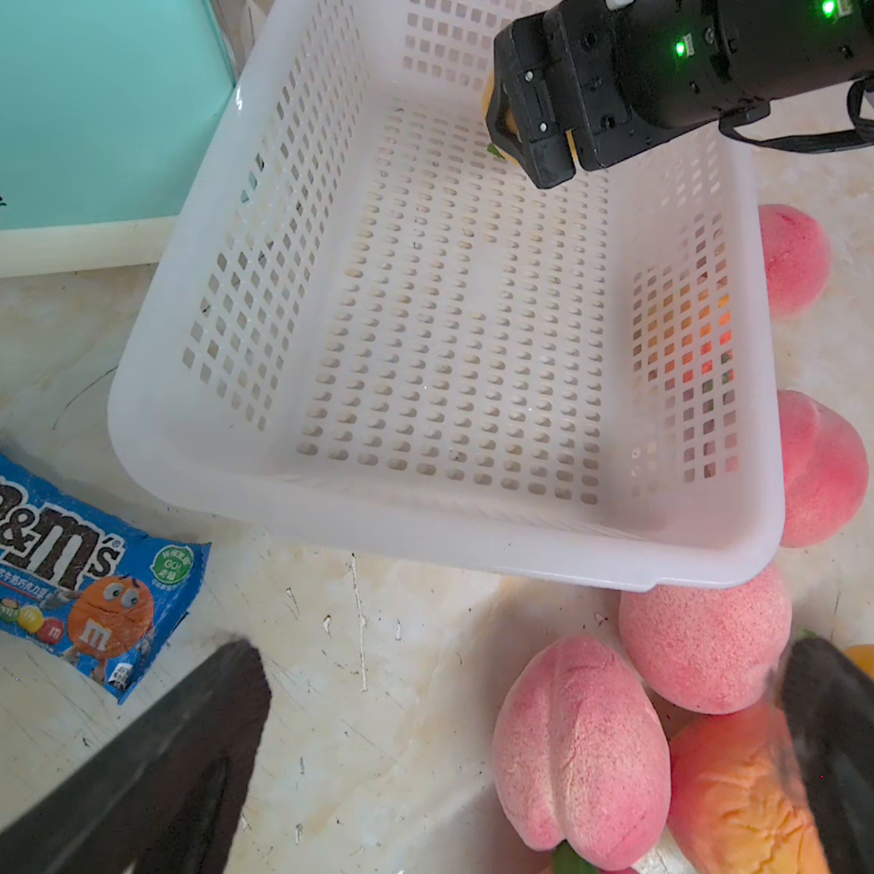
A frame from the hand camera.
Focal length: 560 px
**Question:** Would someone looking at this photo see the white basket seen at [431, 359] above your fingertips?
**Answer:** Yes.

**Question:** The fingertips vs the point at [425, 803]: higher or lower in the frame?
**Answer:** The fingertips are higher in the frame.

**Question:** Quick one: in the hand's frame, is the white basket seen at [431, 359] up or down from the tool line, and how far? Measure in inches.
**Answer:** The gripper's vertical error to the white basket seen at [431, 359], expressed in its own frame, is 2.4 in down.

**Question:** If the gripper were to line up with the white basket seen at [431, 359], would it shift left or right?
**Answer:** Should be left.

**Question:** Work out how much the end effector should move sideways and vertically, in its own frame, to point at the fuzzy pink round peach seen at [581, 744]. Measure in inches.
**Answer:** You'd move 1.0 in to the right and 5.3 in down.

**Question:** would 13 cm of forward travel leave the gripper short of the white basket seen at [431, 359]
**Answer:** yes

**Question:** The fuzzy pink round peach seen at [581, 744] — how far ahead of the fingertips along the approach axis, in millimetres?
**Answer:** Approx. 68 mm.

